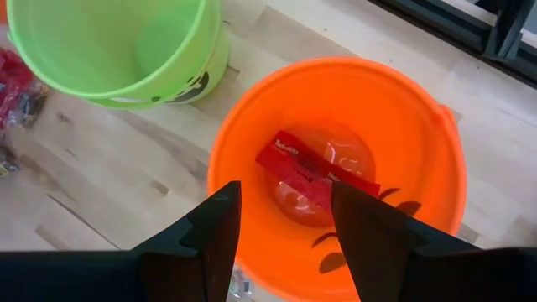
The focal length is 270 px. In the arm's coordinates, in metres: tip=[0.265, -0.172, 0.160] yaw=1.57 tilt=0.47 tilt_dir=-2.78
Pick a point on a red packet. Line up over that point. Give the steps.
Red packet: at (312, 171)
Where the gripper would land: (306, 183)
Offset right in the picture ≈ 0.006 m
Offset up in the picture ≈ 0.011 m
Picture right, in the arm's axes = (cos(yaw), sin(yaw)) = (cos(1.57), sin(1.57)) = (0.001, 1.000)
Picture up, in the arm's axes = (-sin(yaw), cos(yaw)) = (-1.000, 0.001)
Move = offset right × picture right + offset up × picture up = 0.006 × (0.001, 1.000) + 0.011 × (-1.000, 0.001) = (-0.011, 0.006) m
New position = tip + move = (0.265, -0.172) + (-0.011, 0.006) = (0.254, -0.166) m
Distance to move = √((-0.011)² + 0.006²) = 0.013 m
Lined up already (within 0.02 m)? 0.013 < 0.02, so yes
